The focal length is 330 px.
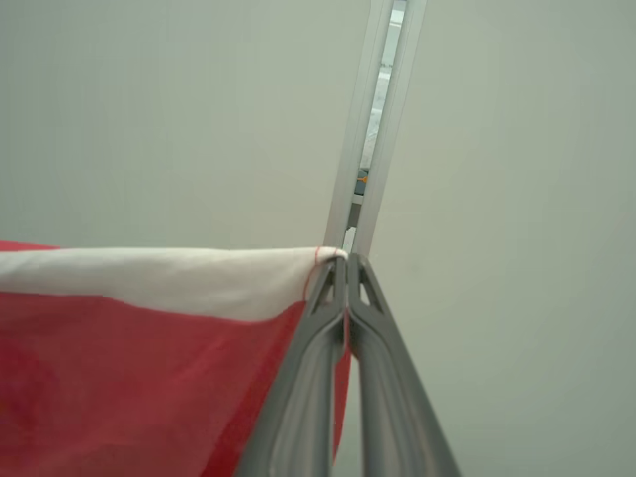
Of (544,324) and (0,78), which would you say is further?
(0,78)

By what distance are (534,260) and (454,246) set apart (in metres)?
0.134

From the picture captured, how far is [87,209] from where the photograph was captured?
2.174 ft

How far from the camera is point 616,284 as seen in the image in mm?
507

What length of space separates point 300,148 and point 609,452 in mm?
773

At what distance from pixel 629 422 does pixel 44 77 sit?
125.3cm

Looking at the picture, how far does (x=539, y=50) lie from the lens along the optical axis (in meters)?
0.481

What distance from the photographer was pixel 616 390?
0.523m

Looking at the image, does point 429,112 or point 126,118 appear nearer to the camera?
point 429,112

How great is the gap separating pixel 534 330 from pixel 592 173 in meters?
0.277

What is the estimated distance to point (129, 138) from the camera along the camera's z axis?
62.9cm

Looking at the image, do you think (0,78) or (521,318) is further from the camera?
(0,78)

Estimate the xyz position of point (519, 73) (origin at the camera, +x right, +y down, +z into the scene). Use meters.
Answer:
(0.320, -0.262, 0.495)

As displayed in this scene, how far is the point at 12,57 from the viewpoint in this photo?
0.642 metres

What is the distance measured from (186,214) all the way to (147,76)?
261 mm

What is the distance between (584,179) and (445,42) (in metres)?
0.316

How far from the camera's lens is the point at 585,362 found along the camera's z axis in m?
0.529

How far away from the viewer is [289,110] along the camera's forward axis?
1.875 ft

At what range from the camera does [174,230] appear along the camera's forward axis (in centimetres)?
63.7

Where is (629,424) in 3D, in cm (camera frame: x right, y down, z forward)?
(54.7, 32.9, 52.4)

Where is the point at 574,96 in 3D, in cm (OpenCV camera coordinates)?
(40.3, -22.4, 48.3)
